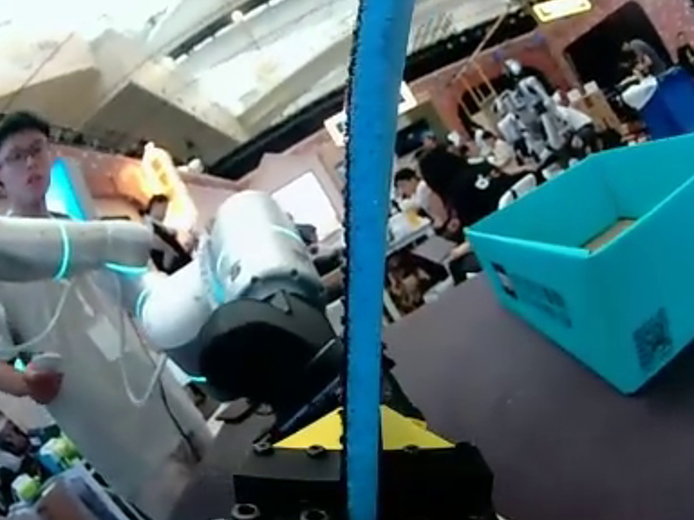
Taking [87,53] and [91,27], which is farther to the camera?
[87,53]

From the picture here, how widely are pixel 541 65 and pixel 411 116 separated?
2.775 meters

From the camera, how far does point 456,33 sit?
6.657m

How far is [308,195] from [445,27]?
4.462 m

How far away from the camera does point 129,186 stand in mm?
4336

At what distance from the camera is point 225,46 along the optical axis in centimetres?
534.9

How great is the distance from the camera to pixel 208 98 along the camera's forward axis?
6185mm

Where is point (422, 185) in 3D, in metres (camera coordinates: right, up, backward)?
(0.670, 0.677, -3.339)

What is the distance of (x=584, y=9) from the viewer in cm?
428.1

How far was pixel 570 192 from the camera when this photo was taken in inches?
22.48

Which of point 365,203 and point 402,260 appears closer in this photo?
point 365,203

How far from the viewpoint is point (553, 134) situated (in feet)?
12.120

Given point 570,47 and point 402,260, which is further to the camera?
point 570,47

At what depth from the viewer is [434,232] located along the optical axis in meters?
2.563

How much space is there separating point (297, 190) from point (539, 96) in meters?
4.899

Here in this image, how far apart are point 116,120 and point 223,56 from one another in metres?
2.053

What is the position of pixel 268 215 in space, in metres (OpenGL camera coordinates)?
(-0.085, 0.048, -0.406)

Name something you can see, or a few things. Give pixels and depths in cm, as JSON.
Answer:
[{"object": "insole", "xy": [376, 168], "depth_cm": 6.0}]
